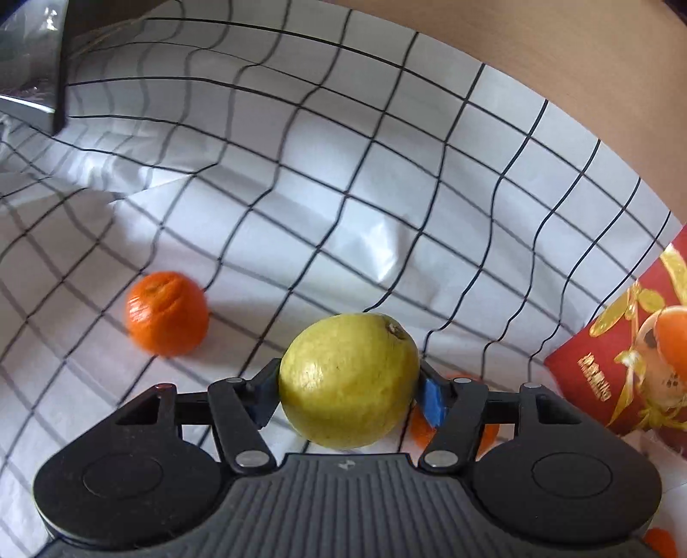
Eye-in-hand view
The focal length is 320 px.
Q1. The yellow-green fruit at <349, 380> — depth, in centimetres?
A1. It's roughly 10.3 cm from the lens.

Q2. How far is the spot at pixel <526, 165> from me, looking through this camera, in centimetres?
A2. The camera is 19.6 cm from the spot at pixel <526, 165>.

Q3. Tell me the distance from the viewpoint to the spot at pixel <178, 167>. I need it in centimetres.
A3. About 18.0 cm.

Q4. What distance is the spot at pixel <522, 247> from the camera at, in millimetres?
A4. Around 196 mm.

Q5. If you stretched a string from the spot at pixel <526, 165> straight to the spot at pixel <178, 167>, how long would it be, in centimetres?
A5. Approximately 24.3 cm.

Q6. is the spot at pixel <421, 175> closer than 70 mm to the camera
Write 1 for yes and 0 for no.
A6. 0

